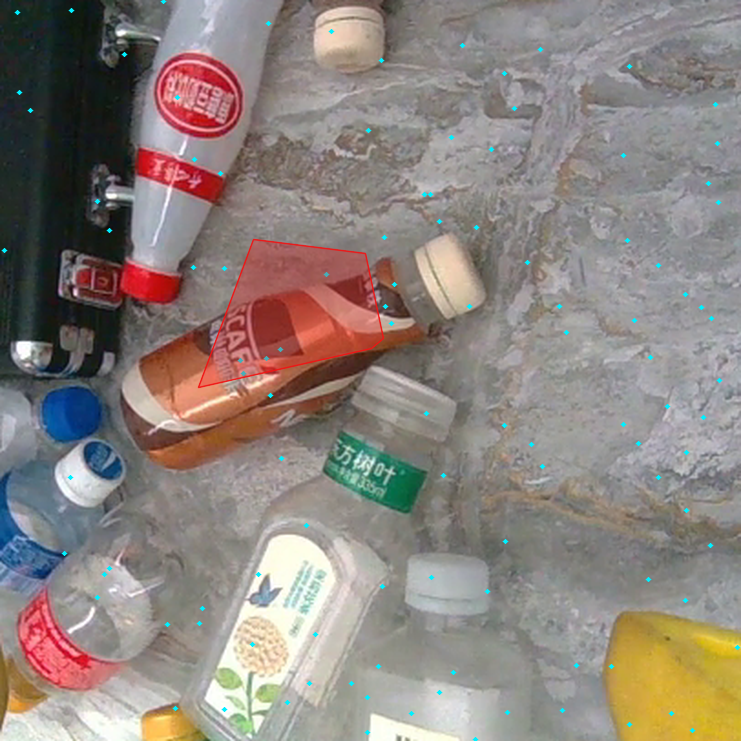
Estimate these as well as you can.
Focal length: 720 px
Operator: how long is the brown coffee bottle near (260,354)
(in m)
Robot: 0.163 metres
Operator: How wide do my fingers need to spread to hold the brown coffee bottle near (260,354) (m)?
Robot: 0.055 metres
